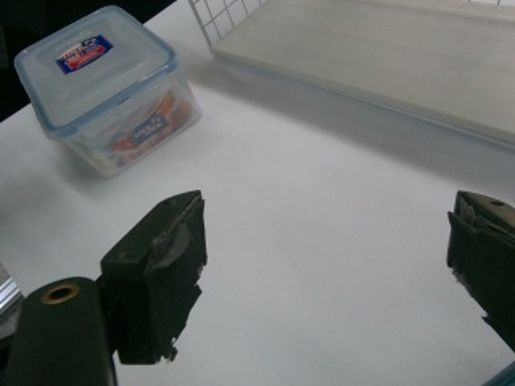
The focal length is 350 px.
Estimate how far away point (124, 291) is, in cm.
6.7
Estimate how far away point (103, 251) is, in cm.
27.7
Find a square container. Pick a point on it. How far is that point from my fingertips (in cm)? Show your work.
Where the fingertips would meet: at (324, 213), depth ≈ 11.2 cm
Square container: at (97, 79), depth ≈ 30.0 cm
Ahead = object depth - fingertip depth = 30.0 - 11.2 = 18.8 cm
Right of the fingertips ≈ -18.1 cm
Down from the fingertips ≈ -10.4 cm
Straight-line distance = √(ahead² + right² + down²) = √(18.8² + (-18.1)² + (-10.4)²) = 28.1 cm
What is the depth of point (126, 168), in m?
0.326
